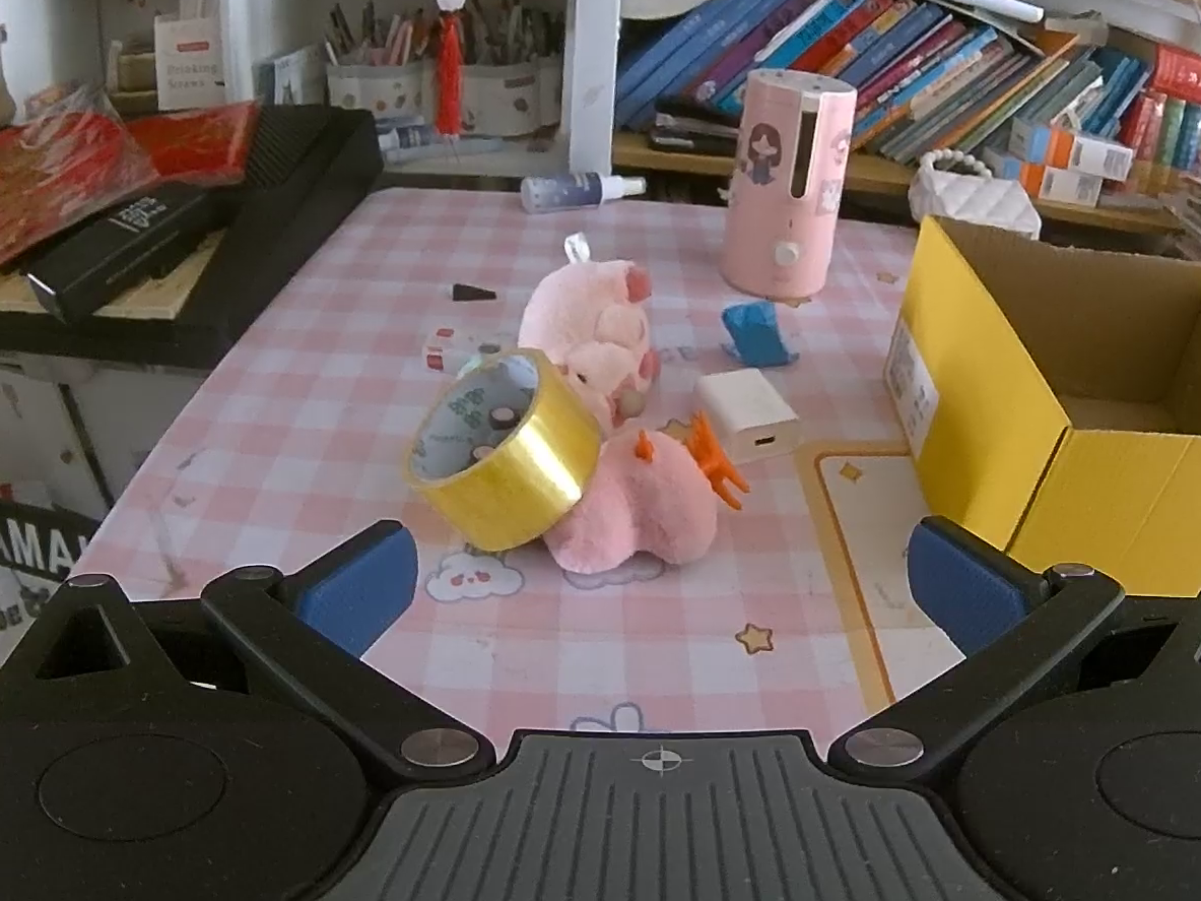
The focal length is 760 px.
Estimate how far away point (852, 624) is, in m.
0.315
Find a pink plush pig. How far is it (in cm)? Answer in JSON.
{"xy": [590, 322], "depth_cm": 40.0}
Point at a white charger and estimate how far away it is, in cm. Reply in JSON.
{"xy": [749, 416], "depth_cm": 40.4}
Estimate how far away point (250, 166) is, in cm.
60.3
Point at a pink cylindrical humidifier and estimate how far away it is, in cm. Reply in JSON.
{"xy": [790, 186], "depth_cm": 53.0}
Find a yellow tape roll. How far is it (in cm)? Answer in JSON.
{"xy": [508, 452], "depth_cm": 29.3}
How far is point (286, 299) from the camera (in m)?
0.511
